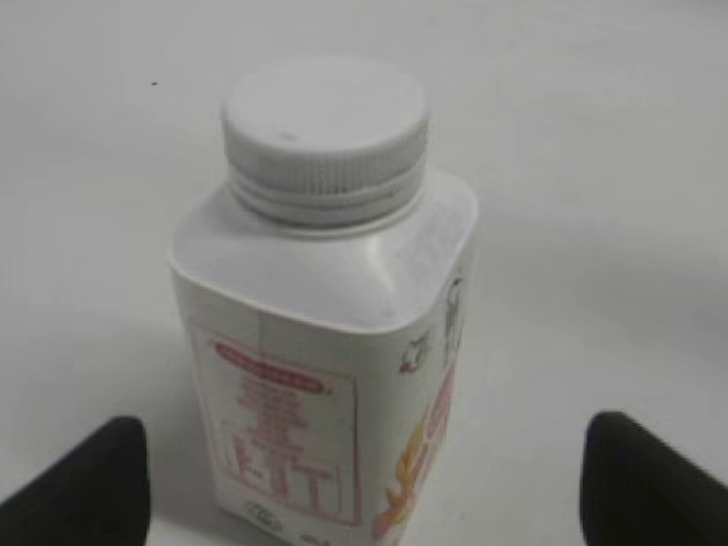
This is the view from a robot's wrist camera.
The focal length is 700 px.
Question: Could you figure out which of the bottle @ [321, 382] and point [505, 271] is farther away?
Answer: point [505, 271]

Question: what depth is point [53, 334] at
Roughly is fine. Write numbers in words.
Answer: twenty-eight centimetres

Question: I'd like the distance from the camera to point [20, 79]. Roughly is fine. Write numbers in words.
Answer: forty-one centimetres

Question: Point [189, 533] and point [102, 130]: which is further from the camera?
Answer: point [102, 130]

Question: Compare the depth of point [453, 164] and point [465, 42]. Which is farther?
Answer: point [465, 42]

